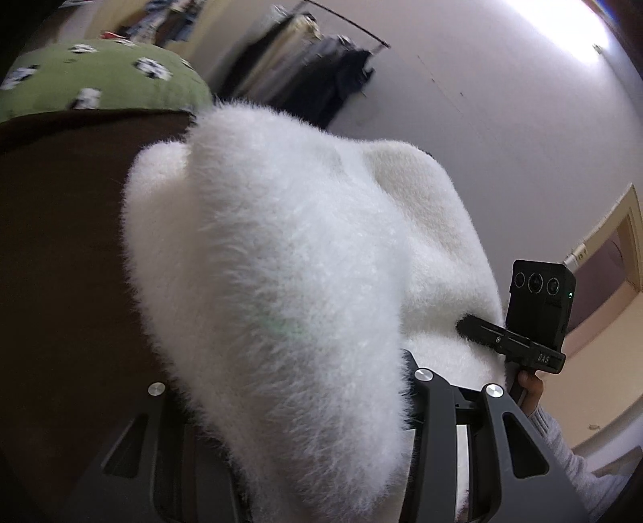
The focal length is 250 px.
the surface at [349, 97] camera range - 123.5 centimeters
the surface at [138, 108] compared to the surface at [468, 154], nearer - the surface at [138, 108]
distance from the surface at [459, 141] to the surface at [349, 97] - 69.5 centimeters
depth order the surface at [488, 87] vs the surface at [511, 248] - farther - the surface at [511, 248]
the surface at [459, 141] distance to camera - 112.8 centimeters
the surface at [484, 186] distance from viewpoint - 116.4 centimeters
